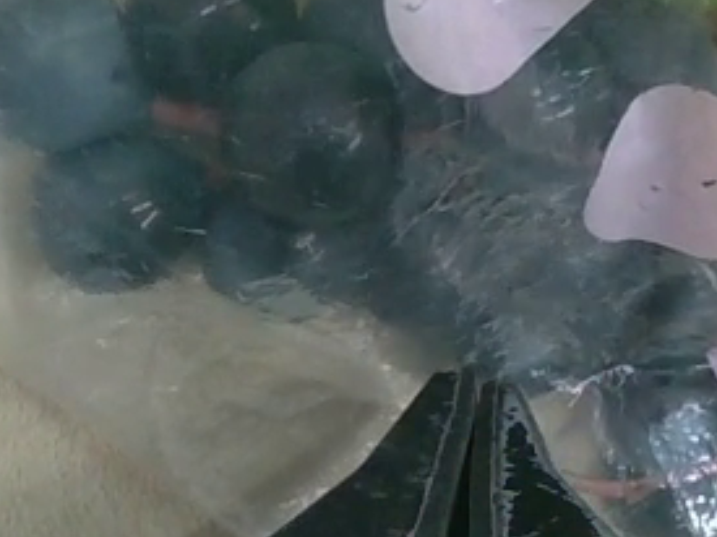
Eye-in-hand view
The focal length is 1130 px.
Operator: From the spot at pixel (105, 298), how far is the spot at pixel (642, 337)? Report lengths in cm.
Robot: 6.2
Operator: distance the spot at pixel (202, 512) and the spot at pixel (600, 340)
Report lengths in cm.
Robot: 5.7
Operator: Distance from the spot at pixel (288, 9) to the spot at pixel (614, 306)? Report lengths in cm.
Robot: 5.0
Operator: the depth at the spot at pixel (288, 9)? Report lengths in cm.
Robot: 11.7
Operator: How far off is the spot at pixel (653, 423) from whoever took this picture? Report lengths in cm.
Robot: 13.8
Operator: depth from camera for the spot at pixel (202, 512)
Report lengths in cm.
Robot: 15.2
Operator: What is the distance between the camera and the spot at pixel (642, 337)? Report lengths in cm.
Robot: 13.1
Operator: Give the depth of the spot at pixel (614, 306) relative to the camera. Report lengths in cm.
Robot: 12.9
